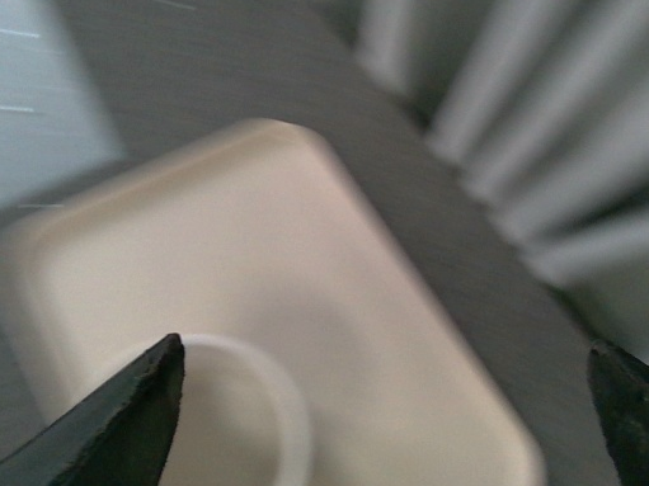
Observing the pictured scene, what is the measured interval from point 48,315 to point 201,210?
113 millimetres

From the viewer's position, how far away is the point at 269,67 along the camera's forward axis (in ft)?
1.383

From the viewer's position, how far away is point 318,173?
380 millimetres

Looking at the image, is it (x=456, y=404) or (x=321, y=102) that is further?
(x=321, y=102)

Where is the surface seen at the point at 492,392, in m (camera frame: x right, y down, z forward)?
(0.110, 0.099, 0.329)

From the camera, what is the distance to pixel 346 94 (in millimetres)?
423

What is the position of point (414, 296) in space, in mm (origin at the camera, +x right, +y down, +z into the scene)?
(62, 37, 346)

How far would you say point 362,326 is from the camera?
13.23 inches

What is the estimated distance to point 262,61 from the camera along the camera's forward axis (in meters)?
0.423

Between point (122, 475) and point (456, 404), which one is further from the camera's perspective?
point (456, 404)

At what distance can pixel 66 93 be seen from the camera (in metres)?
0.379

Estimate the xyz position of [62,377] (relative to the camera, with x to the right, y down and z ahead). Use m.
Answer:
(-0.150, 0.077, 0.296)

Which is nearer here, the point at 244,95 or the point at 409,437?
the point at 409,437

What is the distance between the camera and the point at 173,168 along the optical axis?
36.4 cm

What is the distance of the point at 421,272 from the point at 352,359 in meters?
0.083

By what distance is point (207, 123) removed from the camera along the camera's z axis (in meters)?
0.386

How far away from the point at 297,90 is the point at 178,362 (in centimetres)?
35.0

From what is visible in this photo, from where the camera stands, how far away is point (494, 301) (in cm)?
36.2

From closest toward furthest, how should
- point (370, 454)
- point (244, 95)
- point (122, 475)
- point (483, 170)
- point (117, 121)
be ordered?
point (122, 475) → point (370, 454) → point (483, 170) → point (117, 121) → point (244, 95)

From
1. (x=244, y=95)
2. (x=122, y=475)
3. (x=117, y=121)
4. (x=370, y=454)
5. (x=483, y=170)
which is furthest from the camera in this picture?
(x=244, y=95)

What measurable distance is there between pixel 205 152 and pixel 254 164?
37 mm

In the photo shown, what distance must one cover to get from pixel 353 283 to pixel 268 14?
10.32 inches

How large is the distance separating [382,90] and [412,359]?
0.752 ft
